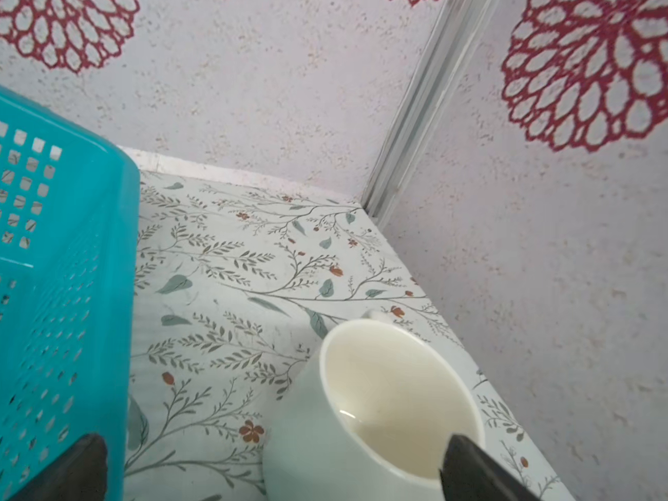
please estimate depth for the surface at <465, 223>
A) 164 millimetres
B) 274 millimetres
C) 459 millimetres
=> C
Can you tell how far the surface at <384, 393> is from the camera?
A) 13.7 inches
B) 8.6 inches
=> B
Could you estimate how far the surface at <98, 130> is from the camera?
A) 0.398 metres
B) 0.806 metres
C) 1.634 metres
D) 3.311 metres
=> A
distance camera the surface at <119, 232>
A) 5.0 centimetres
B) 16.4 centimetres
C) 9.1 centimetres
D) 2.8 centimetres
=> B
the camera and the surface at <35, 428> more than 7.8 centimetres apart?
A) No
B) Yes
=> B
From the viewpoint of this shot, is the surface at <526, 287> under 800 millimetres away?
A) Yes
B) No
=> A
